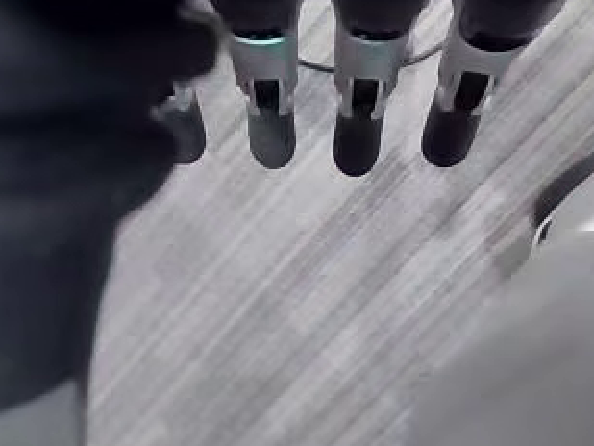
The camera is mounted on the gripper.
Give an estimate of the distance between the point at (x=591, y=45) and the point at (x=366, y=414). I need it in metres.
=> 0.429
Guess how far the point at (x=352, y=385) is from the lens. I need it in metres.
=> 0.604
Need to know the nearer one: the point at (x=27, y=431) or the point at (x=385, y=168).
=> point at (x=27, y=431)
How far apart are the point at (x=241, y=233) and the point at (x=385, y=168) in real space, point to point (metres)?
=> 0.173
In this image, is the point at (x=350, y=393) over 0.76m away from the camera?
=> no
